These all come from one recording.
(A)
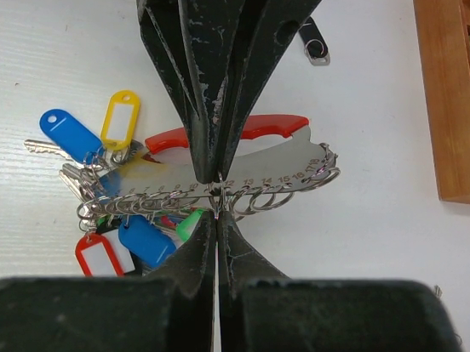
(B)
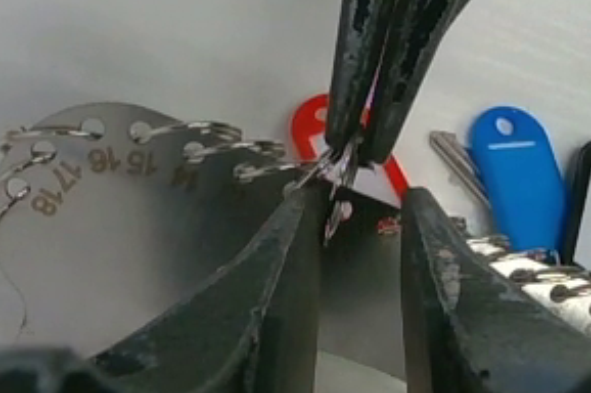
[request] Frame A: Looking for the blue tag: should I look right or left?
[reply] left
